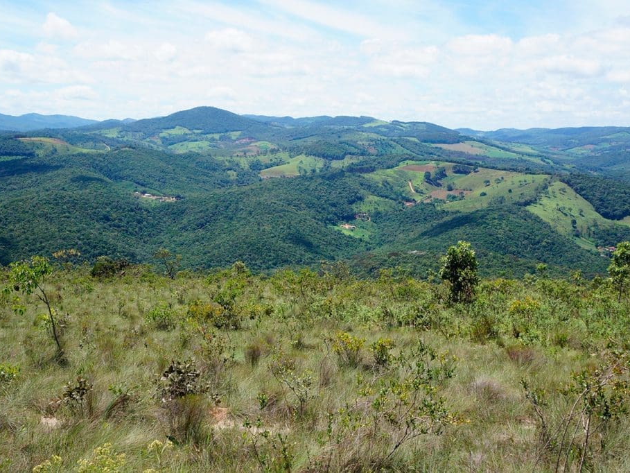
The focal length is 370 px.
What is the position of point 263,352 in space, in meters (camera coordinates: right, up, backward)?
(-1.21, -2.74, -8.60)

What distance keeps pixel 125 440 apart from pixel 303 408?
2418mm

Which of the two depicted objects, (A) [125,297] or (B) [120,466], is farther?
(A) [125,297]

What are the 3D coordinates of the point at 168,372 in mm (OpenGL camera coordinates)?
(-2502, -2313, -6185)

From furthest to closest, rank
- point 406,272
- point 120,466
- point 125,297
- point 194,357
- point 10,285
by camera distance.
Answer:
1. point 406,272
2. point 125,297
3. point 10,285
4. point 194,357
5. point 120,466

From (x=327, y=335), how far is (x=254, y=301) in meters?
7.69

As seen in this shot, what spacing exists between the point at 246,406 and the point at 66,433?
237 cm

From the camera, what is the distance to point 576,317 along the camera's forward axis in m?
13.3

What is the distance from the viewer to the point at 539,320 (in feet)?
39.5

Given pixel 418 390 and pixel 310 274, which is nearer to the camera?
pixel 418 390

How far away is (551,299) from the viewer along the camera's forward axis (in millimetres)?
16710

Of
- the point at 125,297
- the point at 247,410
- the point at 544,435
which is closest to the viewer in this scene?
the point at 544,435

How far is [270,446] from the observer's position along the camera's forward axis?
180 inches

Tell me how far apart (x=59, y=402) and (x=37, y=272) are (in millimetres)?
4513

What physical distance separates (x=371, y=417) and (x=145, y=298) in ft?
53.8

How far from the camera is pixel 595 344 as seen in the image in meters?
8.65

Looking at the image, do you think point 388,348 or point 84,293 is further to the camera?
point 84,293

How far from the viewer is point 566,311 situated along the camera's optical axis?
14242mm

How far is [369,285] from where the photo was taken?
78.6 feet

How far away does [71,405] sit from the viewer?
211 inches

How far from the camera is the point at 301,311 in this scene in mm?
14977

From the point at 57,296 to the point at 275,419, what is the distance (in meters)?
16.0

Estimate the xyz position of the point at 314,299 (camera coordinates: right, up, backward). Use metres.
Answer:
(-0.05, -3.04, -17.70)
